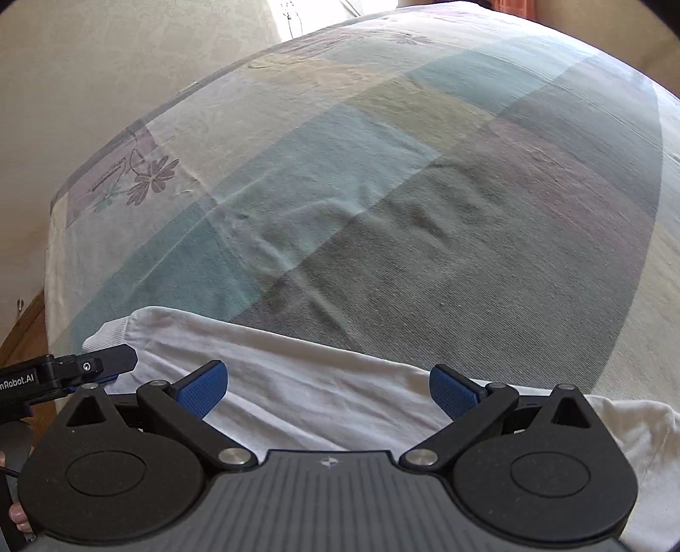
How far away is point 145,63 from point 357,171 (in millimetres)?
1192

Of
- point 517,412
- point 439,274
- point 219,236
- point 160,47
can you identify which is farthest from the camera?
point 160,47

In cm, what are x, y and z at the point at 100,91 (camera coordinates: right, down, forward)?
(-87.5, -76.5, 78.4)

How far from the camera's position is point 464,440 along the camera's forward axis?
0.204 ft

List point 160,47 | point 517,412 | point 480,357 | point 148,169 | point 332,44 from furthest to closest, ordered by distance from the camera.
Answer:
point 160,47
point 332,44
point 148,169
point 480,357
point 517,412

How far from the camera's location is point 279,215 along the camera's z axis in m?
0.29

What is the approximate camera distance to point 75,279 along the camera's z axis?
1.116 ft

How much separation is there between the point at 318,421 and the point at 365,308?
0.287ft

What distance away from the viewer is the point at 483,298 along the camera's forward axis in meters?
0.21

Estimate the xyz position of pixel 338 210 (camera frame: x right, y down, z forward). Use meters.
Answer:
(0.008, -0.074, 0.282)

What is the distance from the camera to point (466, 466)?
0.05 metres

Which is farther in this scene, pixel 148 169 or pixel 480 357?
pixel 148 169

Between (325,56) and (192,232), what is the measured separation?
481 mm

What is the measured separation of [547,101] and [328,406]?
51.0 cm

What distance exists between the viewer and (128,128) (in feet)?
1.89

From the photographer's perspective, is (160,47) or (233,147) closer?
(233,147)

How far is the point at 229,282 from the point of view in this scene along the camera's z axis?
0.888 ft

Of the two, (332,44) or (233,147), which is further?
(332,44)

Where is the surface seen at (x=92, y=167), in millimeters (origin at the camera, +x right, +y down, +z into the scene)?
(-534, -279, 521)

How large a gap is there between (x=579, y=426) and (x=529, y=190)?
0.876 ft

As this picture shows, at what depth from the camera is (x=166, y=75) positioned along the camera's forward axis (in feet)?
3.04

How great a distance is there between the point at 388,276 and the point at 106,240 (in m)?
0.38

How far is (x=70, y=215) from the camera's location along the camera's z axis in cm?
44.2
